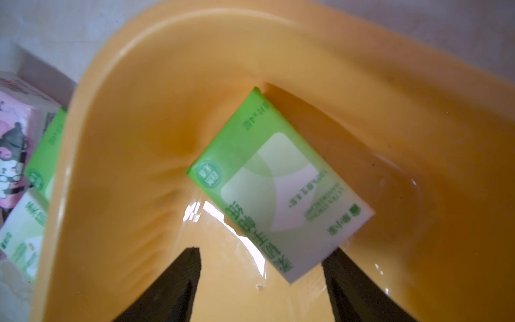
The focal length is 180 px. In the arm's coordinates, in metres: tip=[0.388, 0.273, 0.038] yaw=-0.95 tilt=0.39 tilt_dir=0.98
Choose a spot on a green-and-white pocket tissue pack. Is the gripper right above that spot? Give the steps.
Green-and-white pocket tissue pack: pixel (274, 201)
Where the gripper would land: (264, 237)
Offset right in the image ≈ 0.009 m
Offset up in the image ≈ 0.034 m
Image right, in the arm's axes = (cos(yaw), sin(yaw)) = (cos(-0.95), sin(-0.95)) = (0.582, -0.813)
Image up, in the arm's axes = (-sin(yaw), cos(yaw)) = (0.813, 0.582)
Move = offset right × image right + offset up × image up = 0.009 × (0.582, -0.813) + 0.034 × (0.813, 0.582) = (0.033, 0.012) m
New position = tip + move = (0.388, 0.273) + (0.033, 0.012) = (0.421, 0.285) m
Distance to move = √(0.033² + 0.012²) = 0.035 m
Lined up (within 0.02 m)? 0.035 ≥ 0.02, so no
